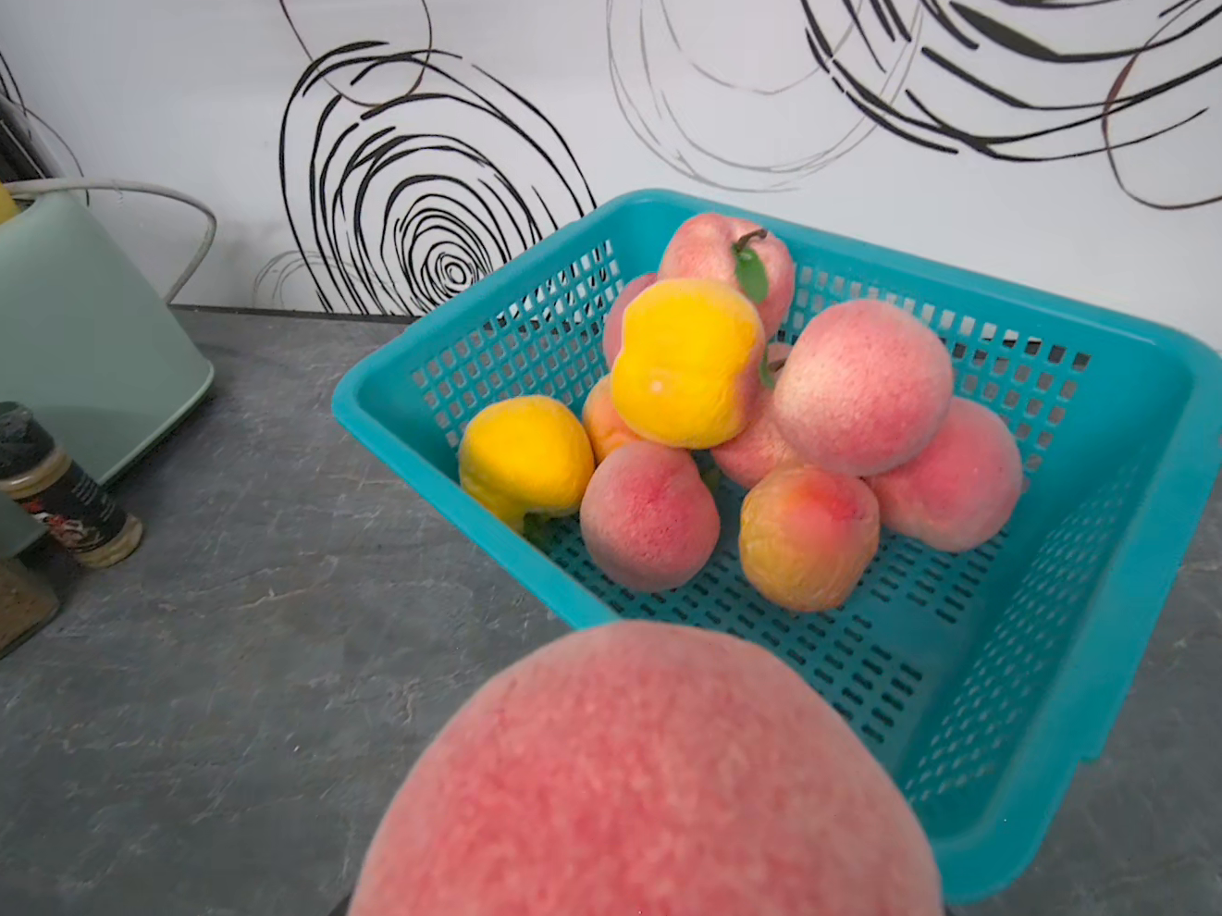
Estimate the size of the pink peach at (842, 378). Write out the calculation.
Real span: about 6.5 cm
Opposite edges: (792, 351), (935, 430)
Span in pixels = sqrt((935 - 792)^2 + (430 - 351)^2) = 163 px
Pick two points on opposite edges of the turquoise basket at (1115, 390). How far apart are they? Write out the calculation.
Real span: about 35.9 cm
Opposite edges: (548, 238), (1136, 666)
Span in pixels = sqrt((1136 - 548)^2 + (666 - 238)^2) = 727 px
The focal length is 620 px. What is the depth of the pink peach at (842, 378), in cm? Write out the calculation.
Depth = focal length * real span / span in pixels = 620 * 6.5 / 163 = 24.7 cm
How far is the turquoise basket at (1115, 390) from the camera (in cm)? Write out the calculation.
Depth = focal length * real span / span in pixels = 620 * 35.9 / 727 = 30.6 cm
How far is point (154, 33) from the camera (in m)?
0.51
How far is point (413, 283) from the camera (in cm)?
60.1
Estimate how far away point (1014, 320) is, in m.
0.31
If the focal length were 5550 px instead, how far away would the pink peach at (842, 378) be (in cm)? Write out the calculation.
Depth = focal length * real span / span in pixels = 5550 * 6.5 / 163 = 221.3 cm
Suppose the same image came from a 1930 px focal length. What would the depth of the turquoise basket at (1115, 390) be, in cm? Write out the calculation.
Depth = focal length * real span / span in pixels = 1930 * 35.9 / 727 = 95.3 cm
